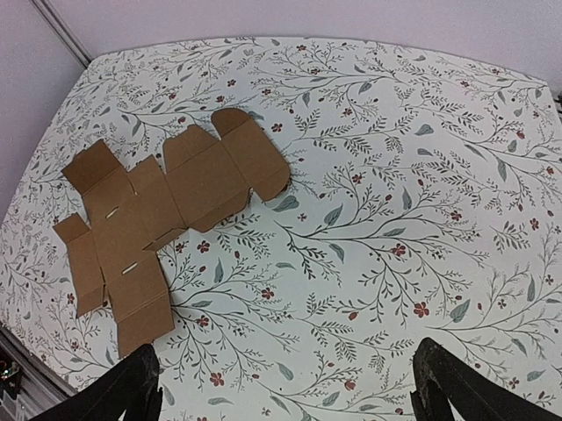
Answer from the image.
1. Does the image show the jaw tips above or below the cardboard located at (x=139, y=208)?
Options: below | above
below
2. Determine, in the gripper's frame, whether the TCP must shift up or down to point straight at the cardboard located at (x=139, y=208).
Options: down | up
down
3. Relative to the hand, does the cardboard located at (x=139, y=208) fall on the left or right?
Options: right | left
left
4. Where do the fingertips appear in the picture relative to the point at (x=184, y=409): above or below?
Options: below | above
above
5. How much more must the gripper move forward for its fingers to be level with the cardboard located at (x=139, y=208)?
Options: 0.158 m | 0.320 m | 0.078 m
0.320 m
